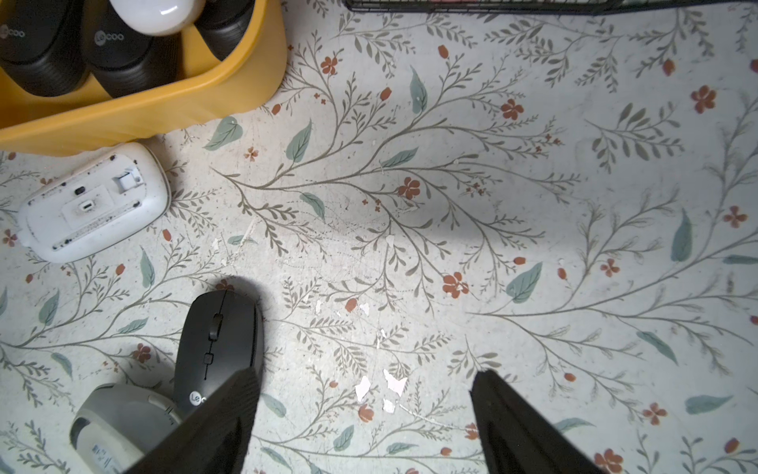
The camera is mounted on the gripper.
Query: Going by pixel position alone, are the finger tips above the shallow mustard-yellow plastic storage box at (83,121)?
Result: No.
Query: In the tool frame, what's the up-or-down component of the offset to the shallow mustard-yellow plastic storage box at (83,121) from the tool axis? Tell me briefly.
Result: Estimate: 73 mm up.
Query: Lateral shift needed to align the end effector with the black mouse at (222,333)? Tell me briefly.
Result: Around 106 mm to the left.
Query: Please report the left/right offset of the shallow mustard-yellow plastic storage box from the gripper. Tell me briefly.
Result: Around 162 mm to the left.
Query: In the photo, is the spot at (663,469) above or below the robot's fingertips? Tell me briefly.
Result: In the photo, the spot at (663,469) is below the robot's fingertips.
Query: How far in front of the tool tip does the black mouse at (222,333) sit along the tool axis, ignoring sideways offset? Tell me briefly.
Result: 78 mm forward.
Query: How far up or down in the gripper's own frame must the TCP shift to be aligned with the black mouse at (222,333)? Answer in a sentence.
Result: Move 59 mm down.
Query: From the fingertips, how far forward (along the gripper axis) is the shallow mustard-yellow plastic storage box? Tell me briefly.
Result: 96 mm more.
